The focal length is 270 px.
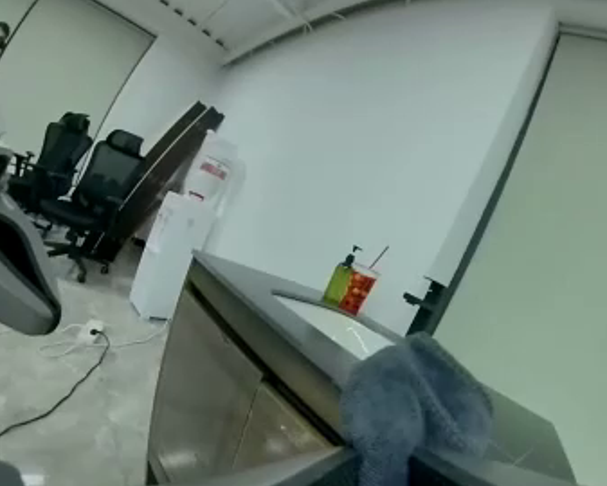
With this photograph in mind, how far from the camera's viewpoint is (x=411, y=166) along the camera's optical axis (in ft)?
3.275

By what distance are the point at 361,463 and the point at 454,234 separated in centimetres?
90.2

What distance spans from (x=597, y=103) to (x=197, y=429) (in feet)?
5.618

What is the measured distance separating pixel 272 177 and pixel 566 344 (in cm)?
162.2

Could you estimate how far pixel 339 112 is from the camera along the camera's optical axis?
1447 mm

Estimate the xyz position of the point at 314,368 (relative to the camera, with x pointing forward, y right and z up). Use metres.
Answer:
(0.311, 0.008, -0.152)

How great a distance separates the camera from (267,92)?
7.366 feet

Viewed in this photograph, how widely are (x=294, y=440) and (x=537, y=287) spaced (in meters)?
0.868

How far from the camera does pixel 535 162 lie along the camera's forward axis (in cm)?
80.6

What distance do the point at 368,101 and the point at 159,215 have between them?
1.467m

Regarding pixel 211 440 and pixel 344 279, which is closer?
pixel 211 440

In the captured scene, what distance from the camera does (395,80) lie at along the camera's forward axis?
125.5 centimetres

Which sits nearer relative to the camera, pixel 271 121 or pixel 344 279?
pixel 344 279

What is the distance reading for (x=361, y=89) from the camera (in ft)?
4.615

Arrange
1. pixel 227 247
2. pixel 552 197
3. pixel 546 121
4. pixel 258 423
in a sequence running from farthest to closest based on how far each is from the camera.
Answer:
pixel 227 247
pixel 546 121
pixel 552 197
pixel 258 423

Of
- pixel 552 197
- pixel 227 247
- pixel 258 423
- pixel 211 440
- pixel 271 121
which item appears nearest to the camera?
pixel 258 423

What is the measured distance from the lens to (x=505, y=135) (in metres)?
0.836

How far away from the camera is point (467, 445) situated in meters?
0.068

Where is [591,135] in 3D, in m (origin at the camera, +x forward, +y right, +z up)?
(0.671, 1.019, 0.513)

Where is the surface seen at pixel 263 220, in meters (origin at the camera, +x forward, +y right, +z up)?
(1.563, -0.216, 0.124)

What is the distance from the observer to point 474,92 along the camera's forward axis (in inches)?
36.33

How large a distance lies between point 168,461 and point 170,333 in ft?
1.091

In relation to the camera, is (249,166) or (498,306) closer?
(498,306)
